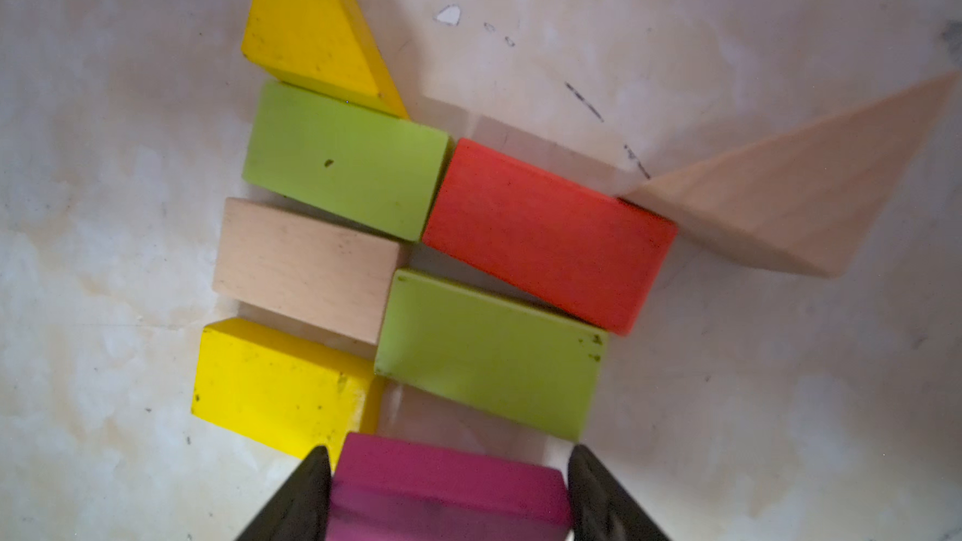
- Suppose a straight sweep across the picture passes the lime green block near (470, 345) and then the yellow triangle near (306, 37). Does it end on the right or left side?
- Left.
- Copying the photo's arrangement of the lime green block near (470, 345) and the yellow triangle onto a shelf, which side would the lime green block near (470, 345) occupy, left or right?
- Right.
